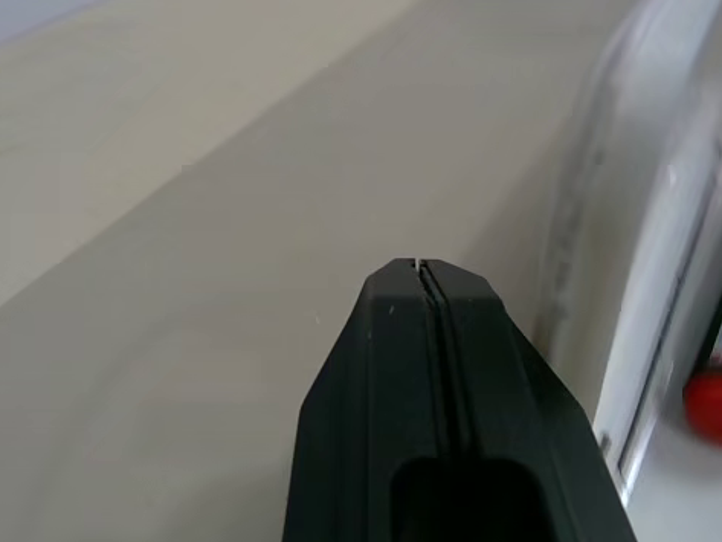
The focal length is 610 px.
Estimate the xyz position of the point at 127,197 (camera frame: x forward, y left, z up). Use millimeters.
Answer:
(293, 113, 36)

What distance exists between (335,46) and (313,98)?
0.086 meters

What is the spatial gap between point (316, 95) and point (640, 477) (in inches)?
11.10

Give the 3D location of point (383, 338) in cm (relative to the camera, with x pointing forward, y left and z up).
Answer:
(7.0, -0.3, -0.8)

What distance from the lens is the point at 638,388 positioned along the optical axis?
14.9 centimetres

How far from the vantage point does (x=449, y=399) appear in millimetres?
65

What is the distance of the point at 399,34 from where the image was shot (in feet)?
1.367

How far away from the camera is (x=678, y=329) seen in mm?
163

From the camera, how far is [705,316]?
0.543 ft

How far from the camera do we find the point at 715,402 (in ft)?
0.439

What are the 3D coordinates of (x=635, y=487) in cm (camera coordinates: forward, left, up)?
(13.2, -6.0, -4.8)

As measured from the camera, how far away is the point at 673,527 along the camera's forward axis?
12.5cm

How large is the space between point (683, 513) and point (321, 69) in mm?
332

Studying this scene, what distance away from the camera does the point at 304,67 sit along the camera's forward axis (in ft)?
1.299

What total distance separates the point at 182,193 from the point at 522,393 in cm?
24.9

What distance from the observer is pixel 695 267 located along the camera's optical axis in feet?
0.591
